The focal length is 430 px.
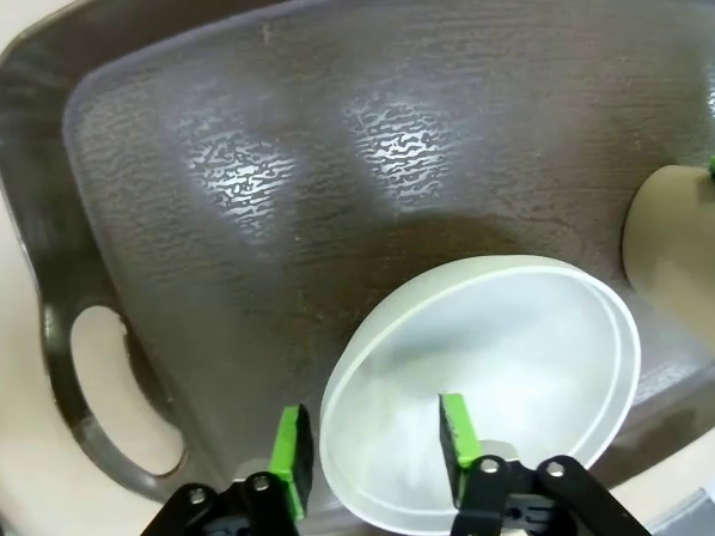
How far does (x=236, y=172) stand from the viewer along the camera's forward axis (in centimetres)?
14.0

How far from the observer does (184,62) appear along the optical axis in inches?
4.96

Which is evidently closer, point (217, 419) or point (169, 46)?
point (169, 46)

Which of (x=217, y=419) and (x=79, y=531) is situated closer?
(x=217, y=419)

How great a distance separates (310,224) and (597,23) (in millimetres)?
138

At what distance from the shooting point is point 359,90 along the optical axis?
0.133 metres

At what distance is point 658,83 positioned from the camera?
144 millimetres

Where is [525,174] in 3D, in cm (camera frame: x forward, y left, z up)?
(15.1, -6.3, 3.5)

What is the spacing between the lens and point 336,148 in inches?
5.53

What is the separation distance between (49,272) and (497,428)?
18.0 centimetres

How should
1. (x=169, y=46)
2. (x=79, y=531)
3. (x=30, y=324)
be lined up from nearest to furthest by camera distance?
(x=169, y=46)
(x=30, y=324)
(x=79, y=531)

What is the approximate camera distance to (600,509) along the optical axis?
0.237 feet

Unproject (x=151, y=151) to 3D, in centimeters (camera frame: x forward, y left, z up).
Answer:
(13.5, 7.1, 4.0)

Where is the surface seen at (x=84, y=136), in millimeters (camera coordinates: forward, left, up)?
(129, 98, 47)

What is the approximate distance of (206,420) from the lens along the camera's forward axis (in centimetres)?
17.7

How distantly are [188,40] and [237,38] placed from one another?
0.056 feet

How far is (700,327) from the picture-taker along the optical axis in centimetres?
12.9

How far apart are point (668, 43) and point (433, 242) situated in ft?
0.471

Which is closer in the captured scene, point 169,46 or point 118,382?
point 169,46

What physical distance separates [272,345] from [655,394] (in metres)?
0.223

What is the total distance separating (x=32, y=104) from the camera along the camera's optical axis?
11.1 cm

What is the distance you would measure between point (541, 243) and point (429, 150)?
0.196 feet

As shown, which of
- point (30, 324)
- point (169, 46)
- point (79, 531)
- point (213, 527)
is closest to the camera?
point (213, 527)
